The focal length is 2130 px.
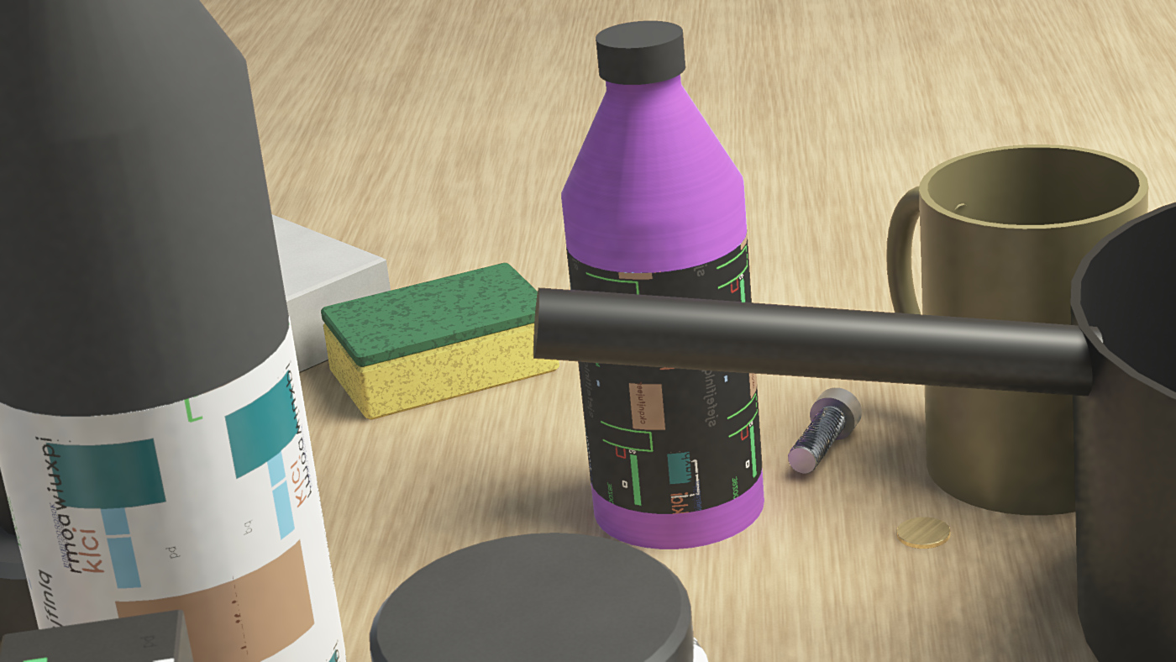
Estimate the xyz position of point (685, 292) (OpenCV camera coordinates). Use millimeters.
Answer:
(34, -13, 733)

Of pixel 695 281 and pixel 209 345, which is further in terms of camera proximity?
pixel 695 281

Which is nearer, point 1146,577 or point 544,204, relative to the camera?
point 1146,577

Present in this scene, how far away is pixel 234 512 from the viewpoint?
0.591 m

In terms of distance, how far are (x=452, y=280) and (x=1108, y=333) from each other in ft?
1.057

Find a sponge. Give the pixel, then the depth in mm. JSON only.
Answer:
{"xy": [434, 340], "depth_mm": 887}

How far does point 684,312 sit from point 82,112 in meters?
0.193

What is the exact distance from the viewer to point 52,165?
53.7cm

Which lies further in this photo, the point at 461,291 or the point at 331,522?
the point at 461,291

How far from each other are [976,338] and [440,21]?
0.817 m

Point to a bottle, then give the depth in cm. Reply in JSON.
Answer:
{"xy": [663, 241], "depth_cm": 72.4}

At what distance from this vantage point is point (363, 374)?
34.67 inches

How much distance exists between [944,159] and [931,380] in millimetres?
472

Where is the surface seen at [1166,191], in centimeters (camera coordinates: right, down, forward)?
(28.1, -6.8, 103.5)

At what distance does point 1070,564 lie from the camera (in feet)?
2.438

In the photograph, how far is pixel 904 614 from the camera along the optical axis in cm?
72.4

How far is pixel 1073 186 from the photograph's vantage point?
0.795 metres

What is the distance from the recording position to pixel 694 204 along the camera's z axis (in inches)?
28.48

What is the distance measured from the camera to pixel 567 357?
0.639 meters
